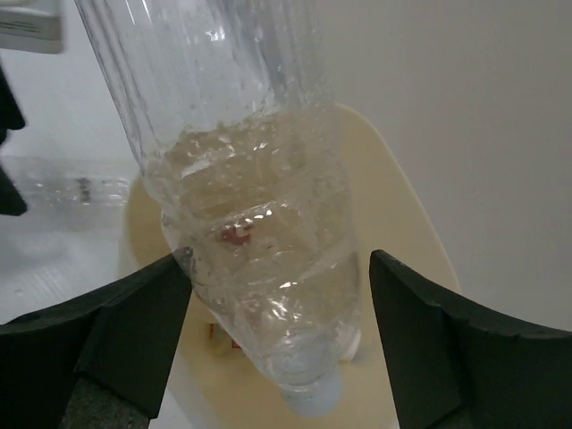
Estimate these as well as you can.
[request] Am I right that the point at (422, 375) is closer to the camera than the point at (491, 82), or not? Answer yes or no.
[reply] Yes
[request] How far does the camera sit from the point at (340, 29)?
[reply] About 483 mm
[request] quick q: the point at (461, 54) under 540 mm from the cam? Answer yes or no.
[reply] Yes
[request] Looking at this photo, what's the depth of the point at (424, 129)?
[reply] About 477 mm
